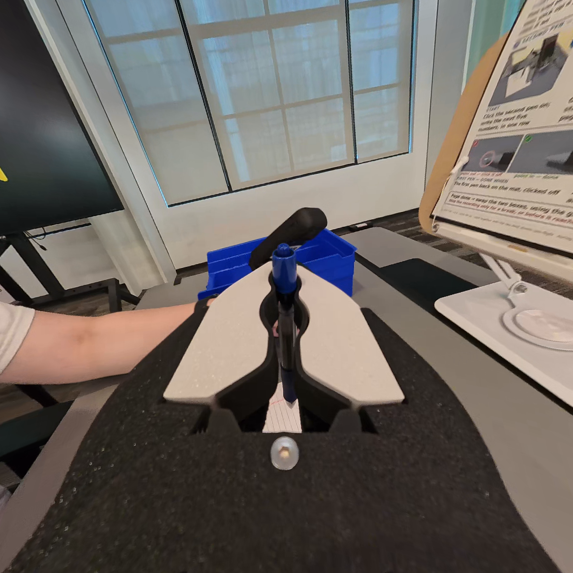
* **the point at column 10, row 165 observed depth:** 3.9 feet
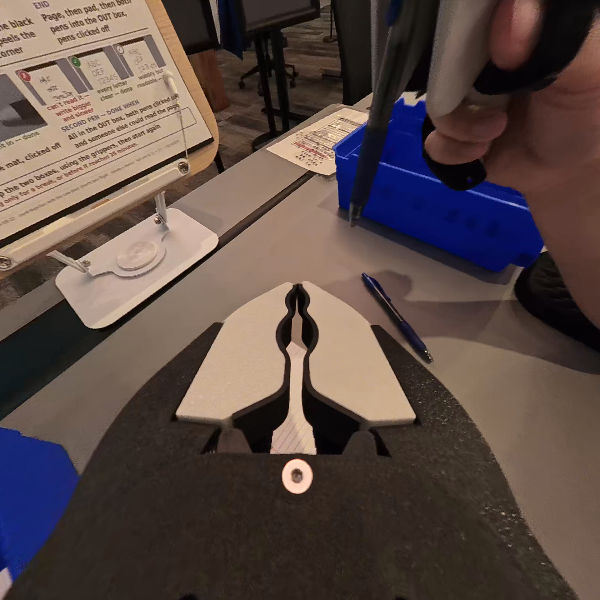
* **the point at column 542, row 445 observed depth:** 0.8 feet
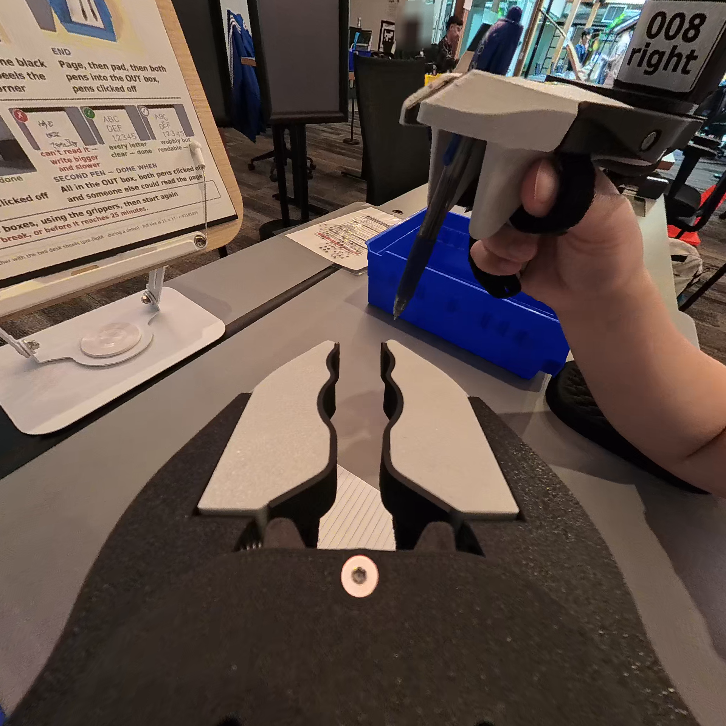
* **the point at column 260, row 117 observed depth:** 8.8 feet
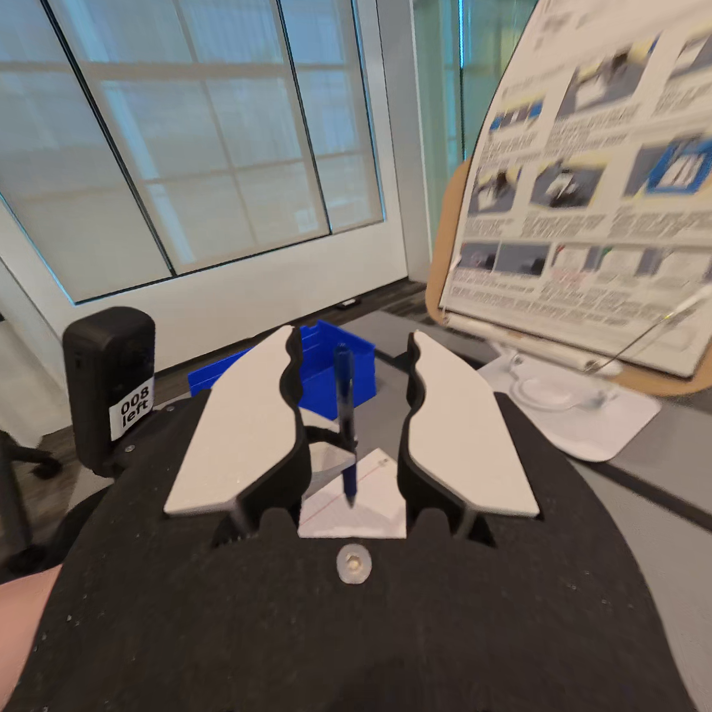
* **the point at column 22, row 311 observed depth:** 6.2 feet
